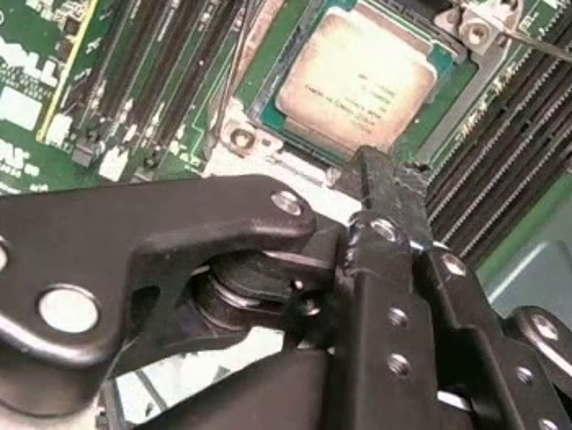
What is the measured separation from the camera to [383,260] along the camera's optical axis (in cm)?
11.4

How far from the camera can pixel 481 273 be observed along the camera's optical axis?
0.821 ft

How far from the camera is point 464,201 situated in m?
0.23

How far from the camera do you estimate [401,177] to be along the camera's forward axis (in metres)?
0.16

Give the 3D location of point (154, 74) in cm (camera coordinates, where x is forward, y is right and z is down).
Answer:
(21.6, -4.3, -4.6)

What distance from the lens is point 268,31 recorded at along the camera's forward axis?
0.21 m

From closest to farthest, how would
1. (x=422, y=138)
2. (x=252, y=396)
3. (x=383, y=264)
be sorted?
(x=252, y=396)
(x=383, y=264)
(x=422, y=138)

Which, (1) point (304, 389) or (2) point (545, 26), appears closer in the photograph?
(1) point (304, 389)

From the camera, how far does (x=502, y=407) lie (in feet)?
0.28

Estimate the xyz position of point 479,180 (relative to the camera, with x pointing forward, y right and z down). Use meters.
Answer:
(0.229, 0.070, -0.012)

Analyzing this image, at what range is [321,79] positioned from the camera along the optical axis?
0.21m

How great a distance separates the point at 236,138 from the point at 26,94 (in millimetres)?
73

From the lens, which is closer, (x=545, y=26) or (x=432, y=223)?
(x=545, y=26)

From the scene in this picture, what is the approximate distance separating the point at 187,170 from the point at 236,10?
62mm

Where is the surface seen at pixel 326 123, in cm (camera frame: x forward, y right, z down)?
(21.7, 1.4, -3.1)

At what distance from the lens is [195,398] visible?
0.242 ft

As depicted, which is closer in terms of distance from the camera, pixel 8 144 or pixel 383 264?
pixel 383 264

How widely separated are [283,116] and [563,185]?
10.5 cm

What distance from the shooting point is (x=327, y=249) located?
0.393ft

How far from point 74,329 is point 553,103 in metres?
0.19

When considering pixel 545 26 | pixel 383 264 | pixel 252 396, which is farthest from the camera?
pixel 545 26

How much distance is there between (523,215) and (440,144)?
0.143 ft
